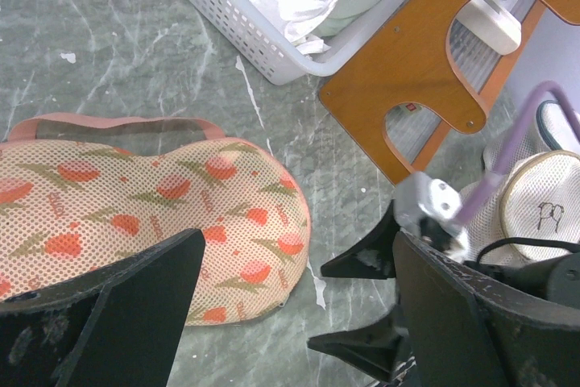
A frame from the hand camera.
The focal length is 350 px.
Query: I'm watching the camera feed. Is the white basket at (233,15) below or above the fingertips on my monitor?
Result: above
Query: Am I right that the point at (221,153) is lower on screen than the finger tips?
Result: no
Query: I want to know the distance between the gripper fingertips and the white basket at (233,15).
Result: 0.318 m
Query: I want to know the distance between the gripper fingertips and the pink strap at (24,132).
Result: 0.297 m
